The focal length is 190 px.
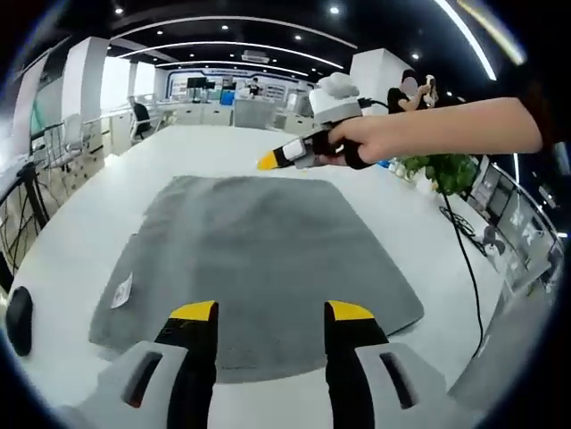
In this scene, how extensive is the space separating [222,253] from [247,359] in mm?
125

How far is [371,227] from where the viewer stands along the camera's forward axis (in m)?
0.332

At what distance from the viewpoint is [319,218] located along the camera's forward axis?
1.042 ft

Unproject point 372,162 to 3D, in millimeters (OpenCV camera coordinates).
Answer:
(118, -71, 211)

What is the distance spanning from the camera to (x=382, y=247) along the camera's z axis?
0.933 ft

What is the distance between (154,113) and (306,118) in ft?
7.022

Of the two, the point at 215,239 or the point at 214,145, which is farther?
the point at 214,145

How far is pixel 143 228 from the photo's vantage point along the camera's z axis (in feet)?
0.698

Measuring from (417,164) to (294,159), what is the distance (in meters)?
0.702

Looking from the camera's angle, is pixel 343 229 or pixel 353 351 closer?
pixel 353 351

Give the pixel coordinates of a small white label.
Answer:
[121, 290]

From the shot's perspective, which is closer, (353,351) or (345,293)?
(353,351)

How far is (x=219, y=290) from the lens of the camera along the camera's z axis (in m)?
0.173

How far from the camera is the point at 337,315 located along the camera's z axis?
88 millimetres

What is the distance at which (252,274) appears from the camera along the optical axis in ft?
0.653

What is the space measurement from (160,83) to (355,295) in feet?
23.191

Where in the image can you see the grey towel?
[259, 259]

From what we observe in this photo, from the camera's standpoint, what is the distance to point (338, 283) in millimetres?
209

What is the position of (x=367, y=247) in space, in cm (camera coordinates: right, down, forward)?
(14.0, 4.6, 27.6)
